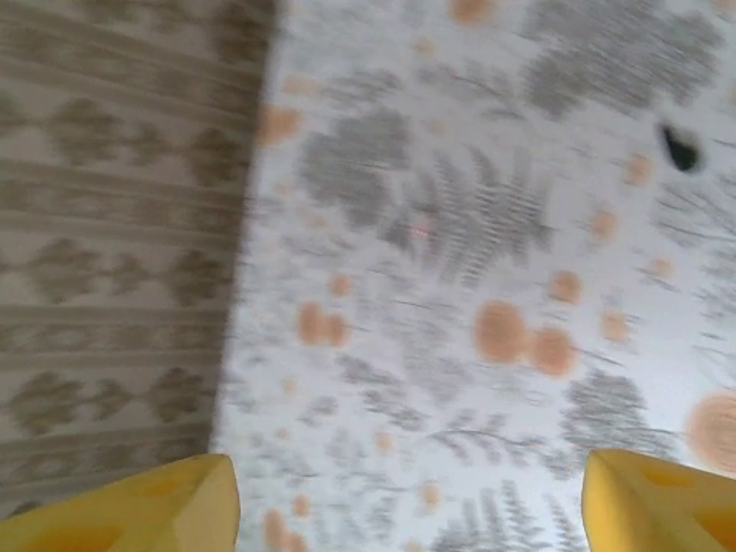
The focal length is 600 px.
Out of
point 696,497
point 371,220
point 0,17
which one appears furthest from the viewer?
point 0,17

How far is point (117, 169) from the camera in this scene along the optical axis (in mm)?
638

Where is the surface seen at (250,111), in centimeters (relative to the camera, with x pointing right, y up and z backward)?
(-13.9, 19.6, -71.1)

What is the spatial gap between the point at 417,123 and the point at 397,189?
0.174 ft

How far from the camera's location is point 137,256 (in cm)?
67.0

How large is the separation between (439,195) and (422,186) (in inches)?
0.81

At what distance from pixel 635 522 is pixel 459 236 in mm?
349

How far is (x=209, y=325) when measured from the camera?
0.74m

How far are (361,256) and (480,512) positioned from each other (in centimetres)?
21.7

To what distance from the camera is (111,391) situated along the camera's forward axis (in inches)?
26.95

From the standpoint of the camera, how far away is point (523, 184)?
0.38 m

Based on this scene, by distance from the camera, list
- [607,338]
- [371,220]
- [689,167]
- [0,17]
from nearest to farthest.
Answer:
[689,167] → [607,338] → [371,220] → [0,17]

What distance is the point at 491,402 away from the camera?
388mm

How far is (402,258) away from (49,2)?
1.385 feet

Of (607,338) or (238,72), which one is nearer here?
(607,338)

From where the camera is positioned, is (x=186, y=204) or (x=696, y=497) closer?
(x=696, y=497)

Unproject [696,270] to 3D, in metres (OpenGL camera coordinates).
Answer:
(0.165, 0.003, -0.291)

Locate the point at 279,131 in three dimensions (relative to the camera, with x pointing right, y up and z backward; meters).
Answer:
(-0.090, 0.149, -0.614)

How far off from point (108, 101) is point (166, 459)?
41.8 centimetres

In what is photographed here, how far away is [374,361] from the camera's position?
48.0 centimetres

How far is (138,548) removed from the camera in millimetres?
67

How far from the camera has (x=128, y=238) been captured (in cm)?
65.9

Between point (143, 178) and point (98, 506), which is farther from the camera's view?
point (143, 178)
